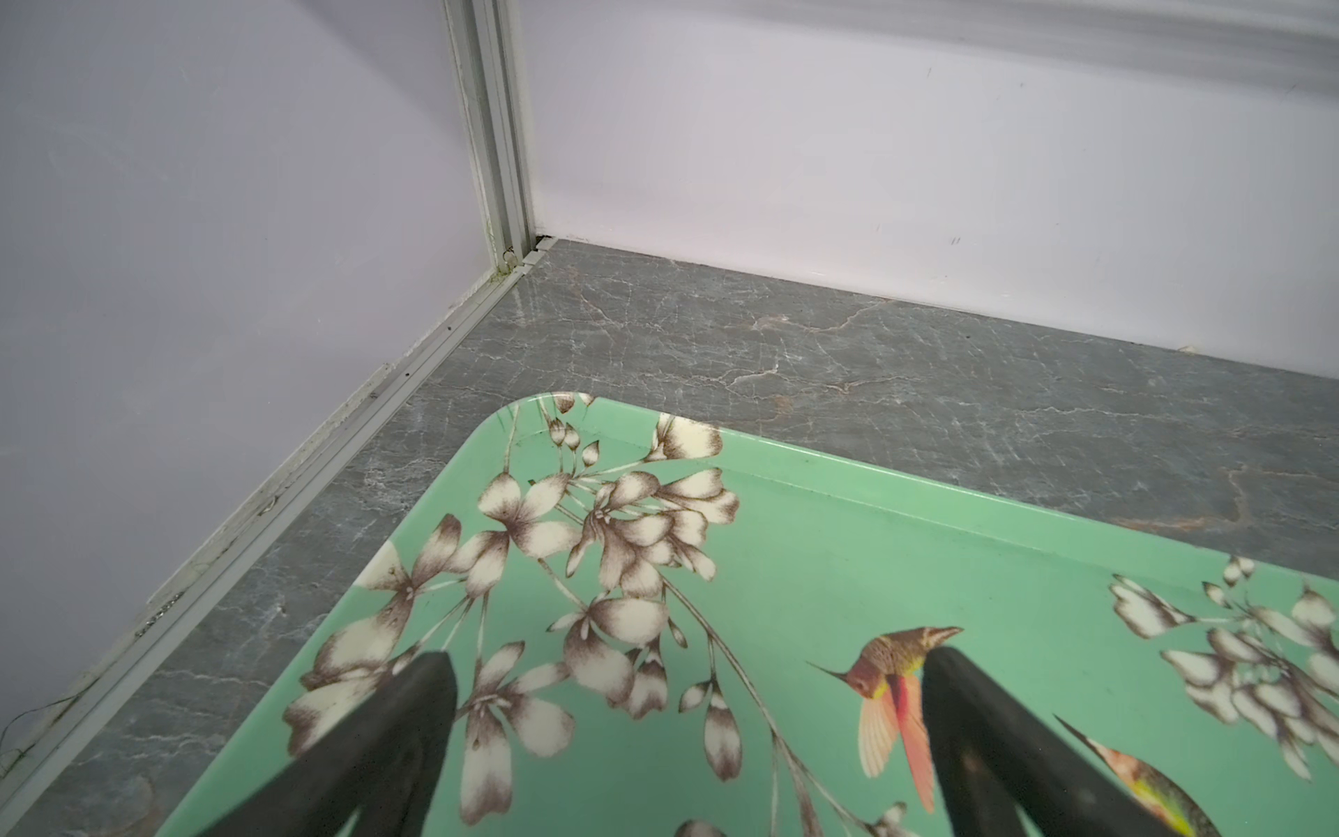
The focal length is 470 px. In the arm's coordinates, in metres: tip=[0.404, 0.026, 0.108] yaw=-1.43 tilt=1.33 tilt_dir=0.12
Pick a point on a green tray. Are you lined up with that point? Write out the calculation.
Green tray: pixel (657, 716)
Where the gripper would land, going straight down: (655, 806)
Gap right in the picture ≈ 0.000 m
Gap up in the picture ≈ 0.024 m
Picture right, in the arm's axes = (cos(yaw), sin(yaw)) = (cos(-1.43), sin(-1.43)) = (0.140, -0.990)
Picture up, in the arm's axes = (-sin(yaw), cos(yaw)) = (0.990, 0.140)
Move = gap right * picture right + gap up * picture up = 0.000 * (0.140, -0.990) + 0.024 * (0.990, 0.140) = (0.024, 0.003) m
Goal = tip + move = (0.404, 0.026) + (0.024, 0.003) = (0.428, 0.029) m
Distance to move = sqrt(0.024^2 + 0.003^2) = 0.024 m
Lined up (within 0.02 m)? 0.024 >= 0.02, so no
